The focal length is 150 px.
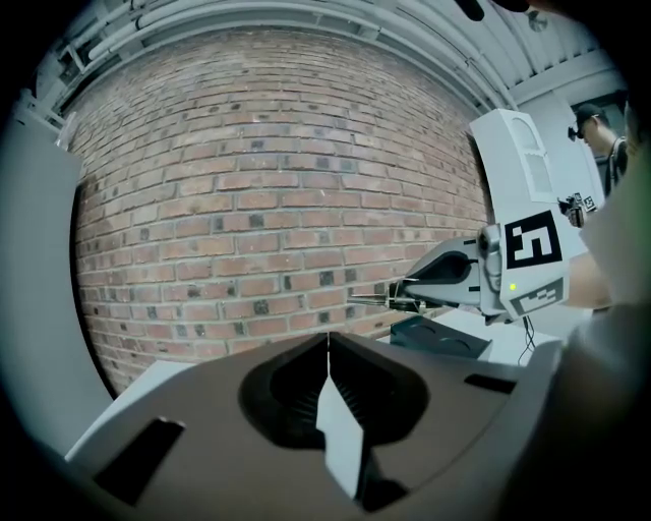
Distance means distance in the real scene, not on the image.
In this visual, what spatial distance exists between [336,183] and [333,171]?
4.2 centimetres

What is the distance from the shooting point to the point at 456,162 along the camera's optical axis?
63.3cm

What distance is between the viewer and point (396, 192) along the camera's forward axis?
50.3cm

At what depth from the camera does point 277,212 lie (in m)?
0.396

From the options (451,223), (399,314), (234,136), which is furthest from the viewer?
(451,223)

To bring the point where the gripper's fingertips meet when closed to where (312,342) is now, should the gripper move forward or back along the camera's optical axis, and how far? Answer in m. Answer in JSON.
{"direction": "back", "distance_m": 0.020}

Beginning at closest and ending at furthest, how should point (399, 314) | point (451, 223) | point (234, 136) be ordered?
point (234, 136)
point (399, 314)
point (451, 223)

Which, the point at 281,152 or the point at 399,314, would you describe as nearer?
the point at 281,152

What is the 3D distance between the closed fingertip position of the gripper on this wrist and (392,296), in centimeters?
13.4

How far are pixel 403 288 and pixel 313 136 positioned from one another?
20.01 inches

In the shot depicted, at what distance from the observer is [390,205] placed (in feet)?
1.637

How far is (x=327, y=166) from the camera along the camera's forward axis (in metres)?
0.430

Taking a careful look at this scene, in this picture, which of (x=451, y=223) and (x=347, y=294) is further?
(x=451, y=223)

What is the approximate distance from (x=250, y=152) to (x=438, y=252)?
51.7 centimetres

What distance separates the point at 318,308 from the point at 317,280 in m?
0.086

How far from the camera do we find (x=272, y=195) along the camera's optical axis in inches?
15.35

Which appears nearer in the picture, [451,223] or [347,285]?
[347,285]

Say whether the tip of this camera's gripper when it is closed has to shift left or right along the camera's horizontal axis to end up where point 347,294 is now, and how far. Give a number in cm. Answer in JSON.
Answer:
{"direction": "right", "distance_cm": 5.3}

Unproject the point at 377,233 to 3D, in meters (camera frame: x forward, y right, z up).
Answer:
(0.485, 0.165, 0.087)

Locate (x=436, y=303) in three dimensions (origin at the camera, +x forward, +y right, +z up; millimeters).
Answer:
(170, 141, -57)

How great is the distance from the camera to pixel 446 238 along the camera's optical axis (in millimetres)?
592

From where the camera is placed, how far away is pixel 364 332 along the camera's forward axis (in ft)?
1.583

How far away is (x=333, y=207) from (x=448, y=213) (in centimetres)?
57.5

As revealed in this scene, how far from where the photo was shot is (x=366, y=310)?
1.582ft

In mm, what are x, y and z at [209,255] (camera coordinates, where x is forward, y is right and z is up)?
(350, -316, 11)

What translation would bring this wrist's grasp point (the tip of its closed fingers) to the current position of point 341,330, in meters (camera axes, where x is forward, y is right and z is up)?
(0.349, 0.035, -0.169)

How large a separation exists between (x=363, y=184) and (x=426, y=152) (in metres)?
0.443
